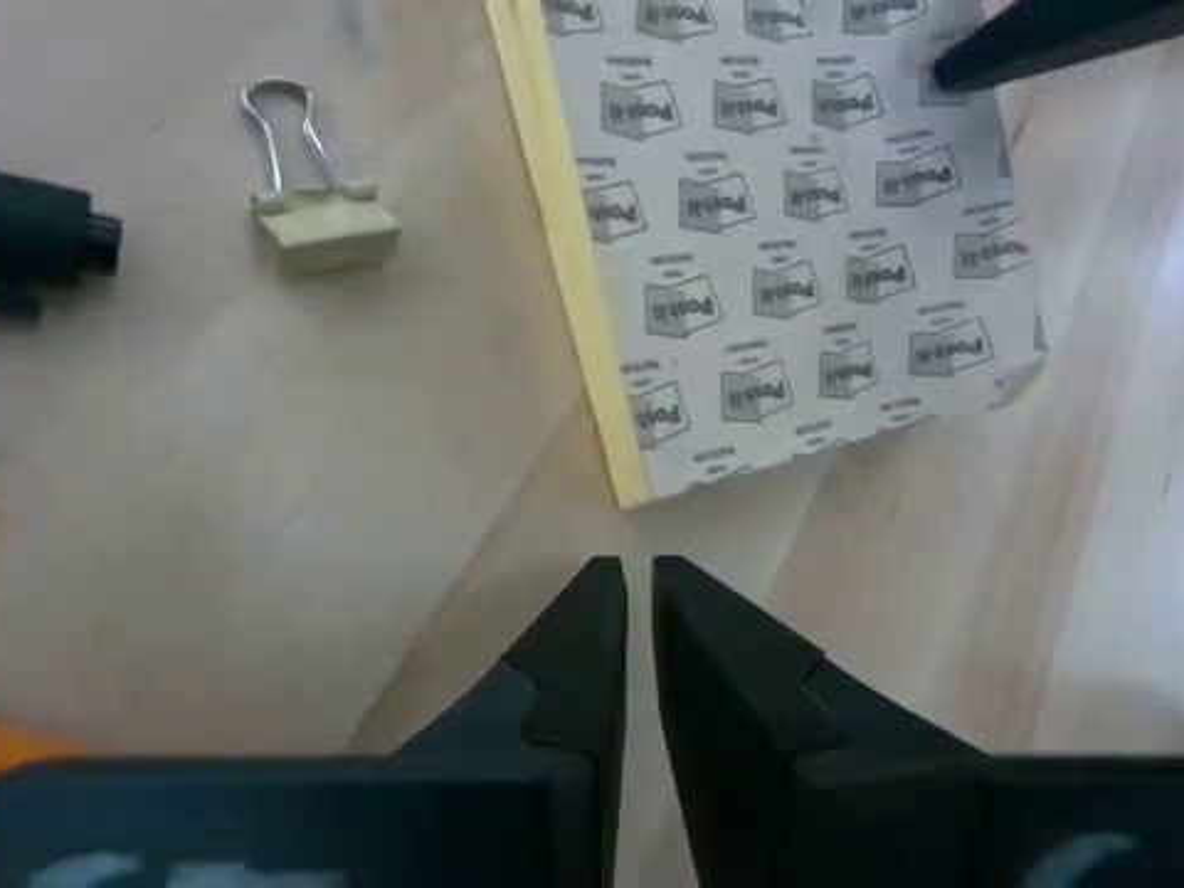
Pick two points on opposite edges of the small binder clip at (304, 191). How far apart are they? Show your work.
True span ≈ 2.5 cm
Edge pixels: (243, 98), (353, 265)
Apparent span = √((353 - 243)² + (265 - 98)²) = 200 px
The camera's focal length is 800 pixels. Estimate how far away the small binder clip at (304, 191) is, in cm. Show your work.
Distance from the camera = focal length · true span / apparent span = 800 · 2.5 / 200 = 10.0 cm
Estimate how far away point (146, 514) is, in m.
0.088
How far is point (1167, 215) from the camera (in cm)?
23.2
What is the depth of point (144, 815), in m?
0.035
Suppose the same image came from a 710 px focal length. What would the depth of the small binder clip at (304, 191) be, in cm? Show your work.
Distance from the camera = focal length · true span / apparent span = 710 · 2.5 / 200 = 8.9 cm
